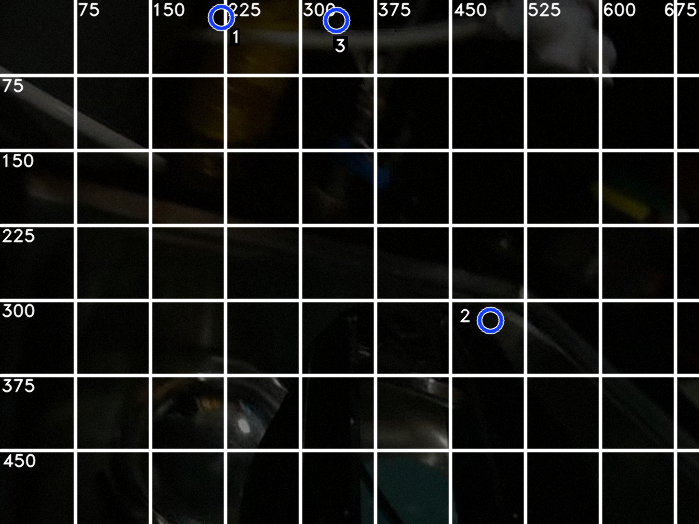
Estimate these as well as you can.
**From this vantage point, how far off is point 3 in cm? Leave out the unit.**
47.9

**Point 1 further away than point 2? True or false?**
False

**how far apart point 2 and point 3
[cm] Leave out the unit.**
32.5

